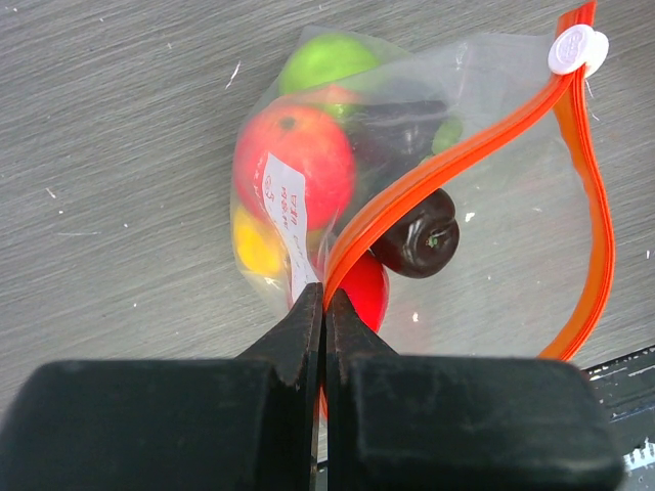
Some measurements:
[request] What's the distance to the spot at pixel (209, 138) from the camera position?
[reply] 0.341 metres.
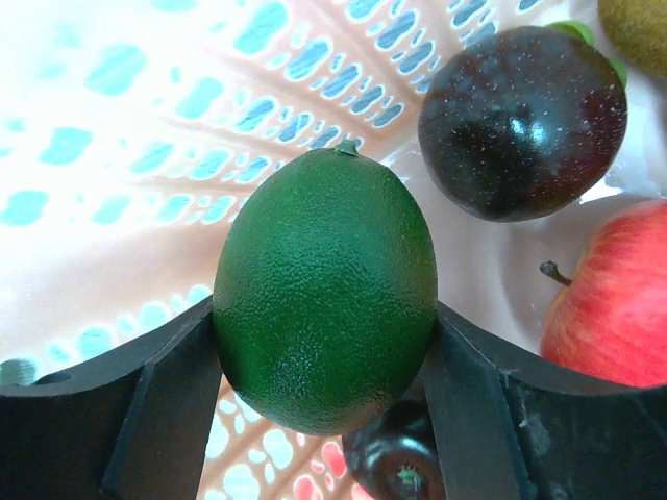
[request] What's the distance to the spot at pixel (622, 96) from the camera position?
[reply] 0.119 metres.
